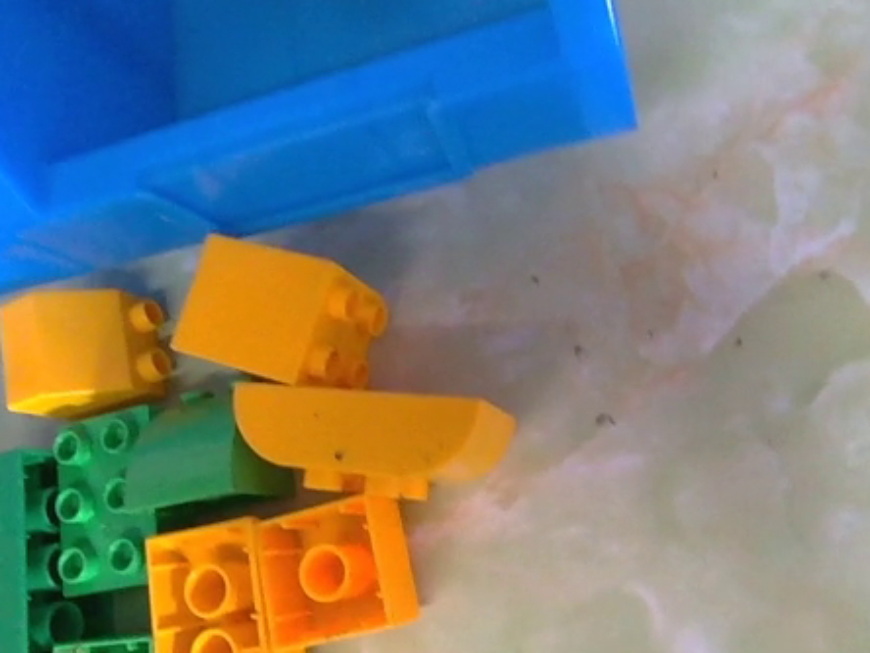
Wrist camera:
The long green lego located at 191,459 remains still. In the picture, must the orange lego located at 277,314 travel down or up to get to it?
down
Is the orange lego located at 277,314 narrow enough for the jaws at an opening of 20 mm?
No
